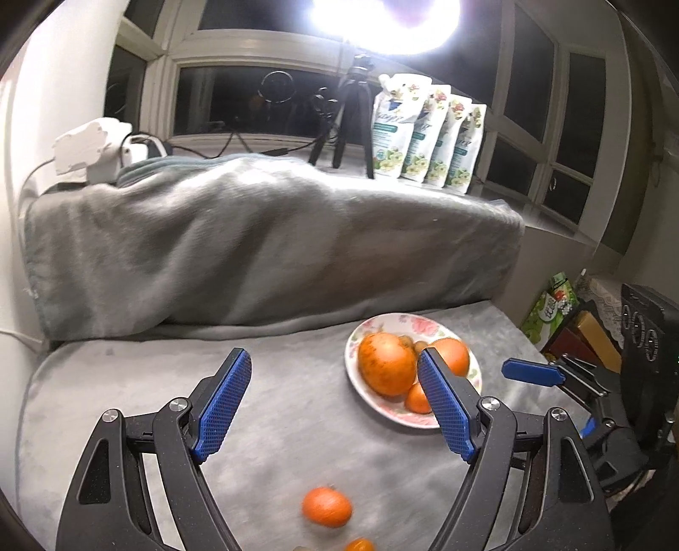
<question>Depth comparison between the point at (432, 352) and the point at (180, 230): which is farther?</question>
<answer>the point at (180, 230)</answer>
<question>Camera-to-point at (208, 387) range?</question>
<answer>8.3 cm</answer>
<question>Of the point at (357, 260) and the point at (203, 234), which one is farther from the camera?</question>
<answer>the point at (357, 260)</answer>
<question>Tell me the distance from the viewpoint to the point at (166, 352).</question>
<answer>26.6 cm</answer>
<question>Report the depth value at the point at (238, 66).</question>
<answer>67.2 cm</answer>
